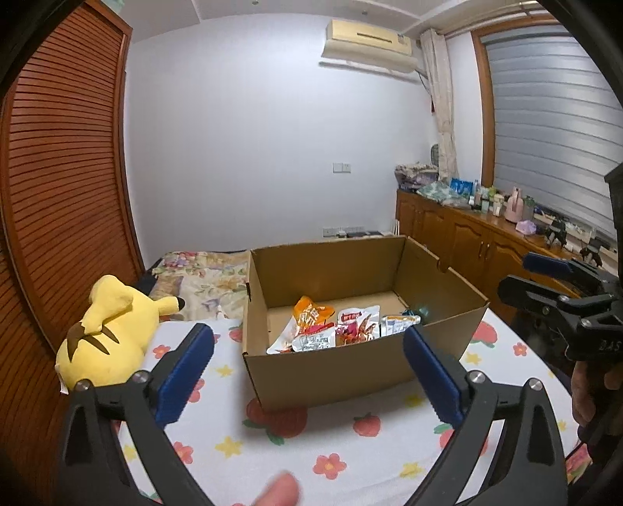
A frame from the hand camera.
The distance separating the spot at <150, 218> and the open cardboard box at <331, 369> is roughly 86.6 inches.
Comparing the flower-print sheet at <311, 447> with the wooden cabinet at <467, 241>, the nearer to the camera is the flower-print sheet.
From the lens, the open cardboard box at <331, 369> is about 8.8 inches away.
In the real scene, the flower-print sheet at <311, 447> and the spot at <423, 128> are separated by 101.4 inches, point to point.
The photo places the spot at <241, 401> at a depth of 10.4 inches.
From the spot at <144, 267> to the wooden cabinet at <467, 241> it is 107.0 inches.
